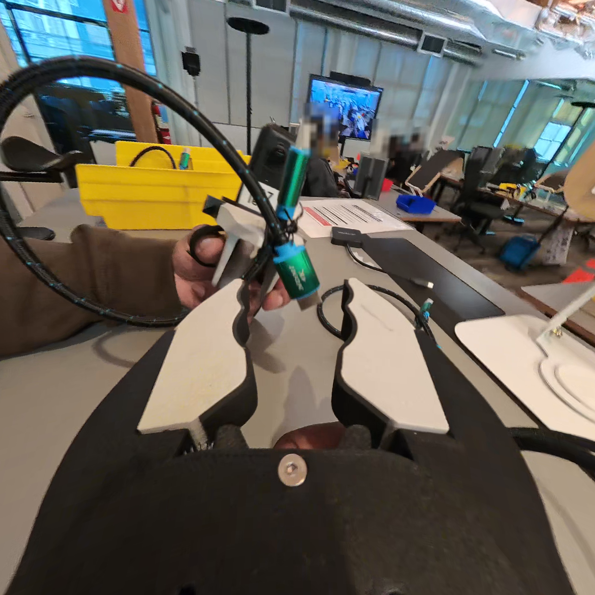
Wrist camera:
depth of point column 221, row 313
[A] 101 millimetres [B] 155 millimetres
[A] 101 millimetres
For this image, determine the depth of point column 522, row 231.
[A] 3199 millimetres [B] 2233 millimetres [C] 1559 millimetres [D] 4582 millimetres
[D] 4582 millimetres
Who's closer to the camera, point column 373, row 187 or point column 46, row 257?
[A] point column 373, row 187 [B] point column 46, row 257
[B] point column 46, row 257
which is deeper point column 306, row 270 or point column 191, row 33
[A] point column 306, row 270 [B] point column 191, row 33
[B] point column 191, row 33
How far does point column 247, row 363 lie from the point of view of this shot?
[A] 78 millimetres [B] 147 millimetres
[A] 78 millimetres
